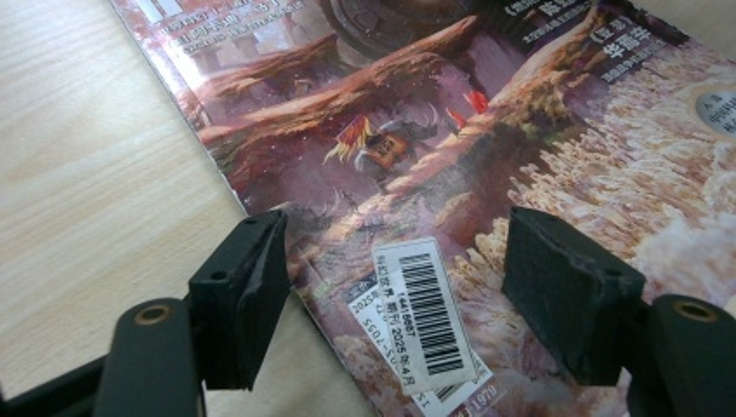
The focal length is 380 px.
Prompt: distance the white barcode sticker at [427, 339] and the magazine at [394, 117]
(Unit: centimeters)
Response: around 7.4 cm

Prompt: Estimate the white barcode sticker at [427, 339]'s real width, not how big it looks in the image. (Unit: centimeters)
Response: around 1.7 cm

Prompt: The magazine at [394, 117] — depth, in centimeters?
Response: around 12.9 cm

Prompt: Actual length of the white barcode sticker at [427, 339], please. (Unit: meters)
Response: around 0.039 m

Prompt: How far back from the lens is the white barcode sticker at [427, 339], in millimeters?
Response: around 88 mm

